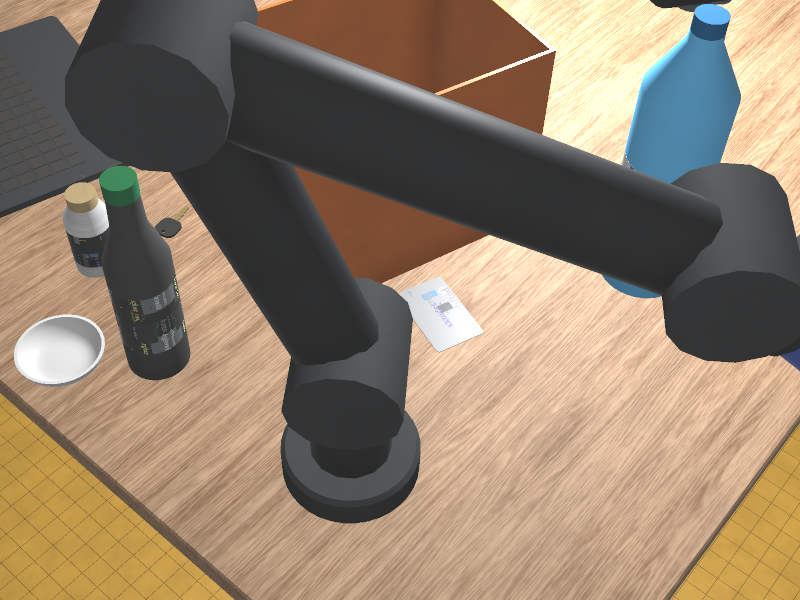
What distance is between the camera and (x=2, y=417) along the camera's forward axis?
2.044 metres

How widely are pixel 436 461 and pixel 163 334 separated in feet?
0.895

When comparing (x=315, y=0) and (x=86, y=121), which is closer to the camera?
(x=86, y=121)

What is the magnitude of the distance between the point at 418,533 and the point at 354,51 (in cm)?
52.0

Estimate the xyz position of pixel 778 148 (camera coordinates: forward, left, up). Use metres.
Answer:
(1.264, -0.445, 0.178)

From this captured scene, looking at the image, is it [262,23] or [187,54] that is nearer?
[187,54]

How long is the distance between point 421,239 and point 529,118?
162 mm

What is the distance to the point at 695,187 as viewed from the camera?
732 millimetres

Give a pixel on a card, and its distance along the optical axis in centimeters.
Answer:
(440, 314), 108.2 centimeters

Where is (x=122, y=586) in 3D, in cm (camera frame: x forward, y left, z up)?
(182.5, 47.1, -48.6)

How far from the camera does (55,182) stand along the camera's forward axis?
3.862 feet

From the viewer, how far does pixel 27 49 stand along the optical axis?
1.332 meters

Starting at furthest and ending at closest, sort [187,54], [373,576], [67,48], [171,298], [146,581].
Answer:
1. [146,581]
2. [67,48]
3. [171,298]
4. [373,576]
5. [187,54]

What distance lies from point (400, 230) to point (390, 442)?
23.9 centimetres

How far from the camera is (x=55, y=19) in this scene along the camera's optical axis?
137.5 centimetres

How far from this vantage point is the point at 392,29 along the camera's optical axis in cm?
115.4

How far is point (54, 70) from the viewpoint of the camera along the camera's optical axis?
4.285 ft

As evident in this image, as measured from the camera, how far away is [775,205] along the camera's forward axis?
2.363ft
